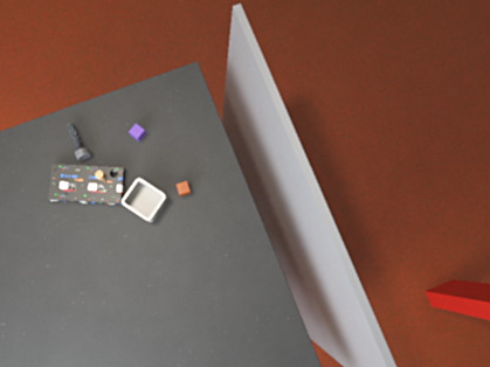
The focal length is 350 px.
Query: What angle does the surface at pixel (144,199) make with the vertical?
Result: 90°
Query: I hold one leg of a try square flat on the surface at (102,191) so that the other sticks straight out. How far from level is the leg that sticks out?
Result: 90°
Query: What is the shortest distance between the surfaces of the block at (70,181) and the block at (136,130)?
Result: 3.4 in
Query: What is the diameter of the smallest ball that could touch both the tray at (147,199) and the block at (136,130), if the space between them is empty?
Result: 4.5 in
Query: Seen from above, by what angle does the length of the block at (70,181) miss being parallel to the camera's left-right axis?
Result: 2°
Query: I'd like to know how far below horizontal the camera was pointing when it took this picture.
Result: 77°
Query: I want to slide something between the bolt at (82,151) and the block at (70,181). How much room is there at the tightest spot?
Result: 0.6 in
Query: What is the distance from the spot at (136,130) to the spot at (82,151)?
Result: 6.0 in
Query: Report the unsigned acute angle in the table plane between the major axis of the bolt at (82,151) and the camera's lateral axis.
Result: 65°
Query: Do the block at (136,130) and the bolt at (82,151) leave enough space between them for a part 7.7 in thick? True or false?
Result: false
